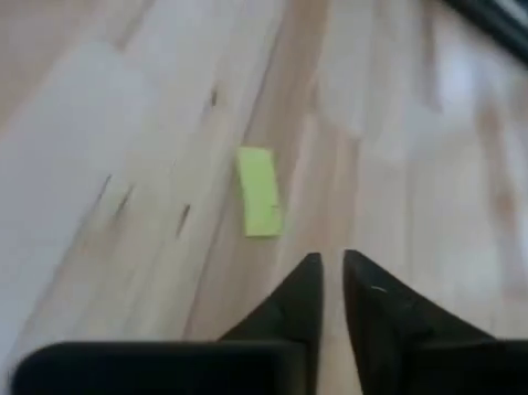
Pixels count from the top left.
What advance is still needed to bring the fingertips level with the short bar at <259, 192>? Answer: 0.084 m from the fingertips.
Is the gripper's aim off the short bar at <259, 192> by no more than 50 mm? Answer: Yes.
